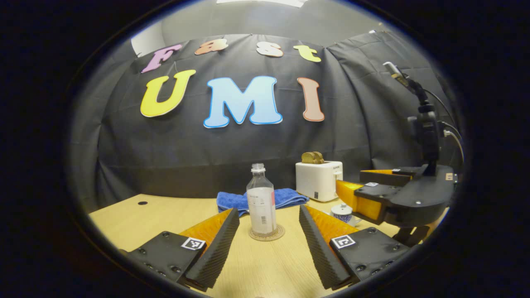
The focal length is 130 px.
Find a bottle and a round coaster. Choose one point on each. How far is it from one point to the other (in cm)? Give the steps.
Bottle: at (260, 187), depth ≈ 26.8 cm
Round coaster: at (280, 231), depth ≈ 28.5 cm
Difference in the image plane ≈ 15.6 cm
Depth difference = 28.5 - 26.8 = 1.7 cm
Distance = √(difference in the image plane² + depth difference²) = √(15.6² + 1.7²) = 15.7 cm
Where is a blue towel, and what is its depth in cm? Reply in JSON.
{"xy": [287, 198], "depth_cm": 48.5}
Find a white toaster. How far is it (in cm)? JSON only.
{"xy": [317, 176], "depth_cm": 48.3}
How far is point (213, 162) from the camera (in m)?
0.57
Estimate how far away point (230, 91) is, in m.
0.59
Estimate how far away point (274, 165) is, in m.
0.61
